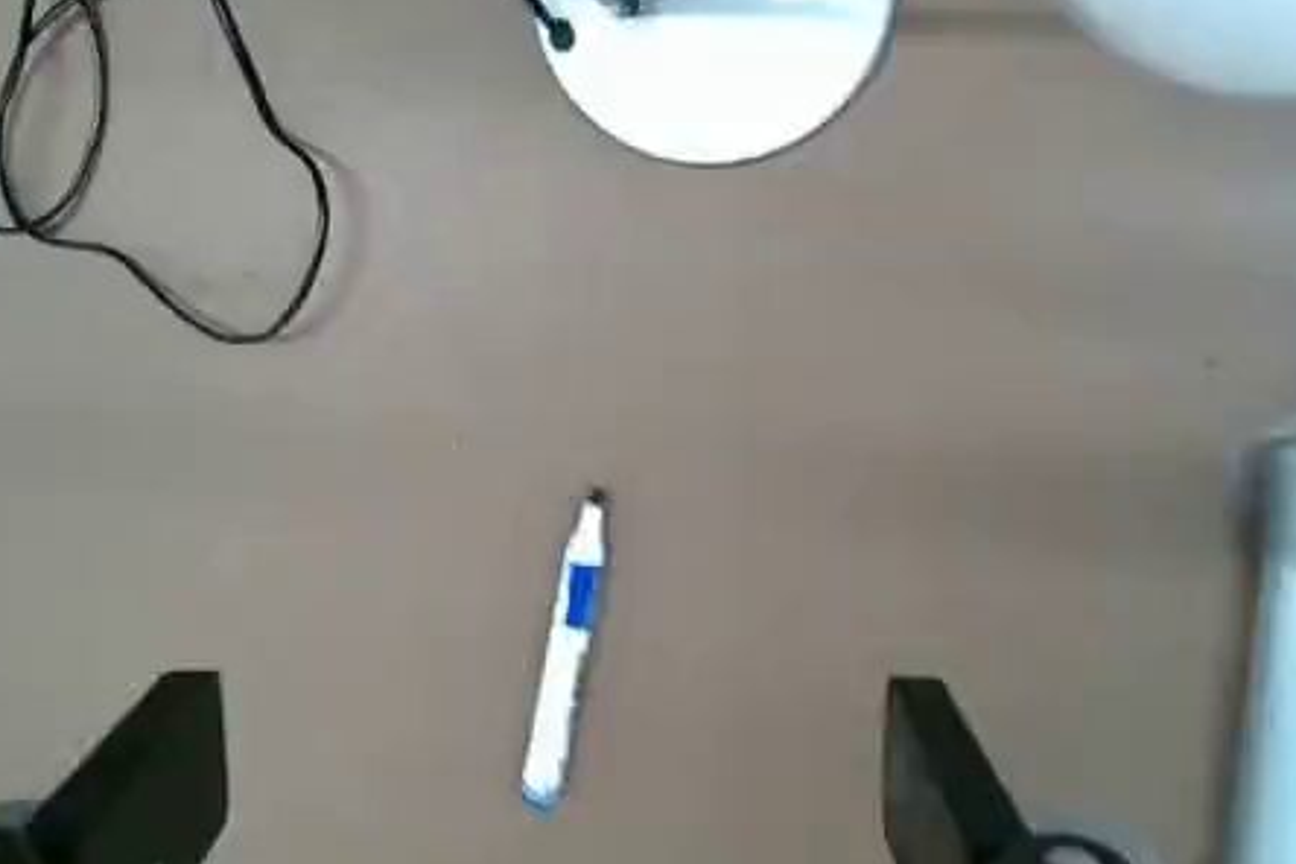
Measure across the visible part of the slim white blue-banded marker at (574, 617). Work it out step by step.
Real span ≈ 13.4 cm
Edges: (539, 806), (598, 491)
Span in the image = √((598 - 539)² + (806 - 491)²) = 320 px
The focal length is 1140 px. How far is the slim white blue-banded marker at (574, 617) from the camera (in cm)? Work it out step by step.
Depth = focal length · real span / span in the image = 1140 · 13.4 / 320 = 47.7 cm
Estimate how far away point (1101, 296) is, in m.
0.43
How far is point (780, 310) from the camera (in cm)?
45.0
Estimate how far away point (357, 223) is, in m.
0.47
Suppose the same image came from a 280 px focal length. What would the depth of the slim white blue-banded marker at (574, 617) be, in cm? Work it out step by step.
Depth = focal length · real span / span in the image = 280 · 13.4 / 320 = 11.7 cm
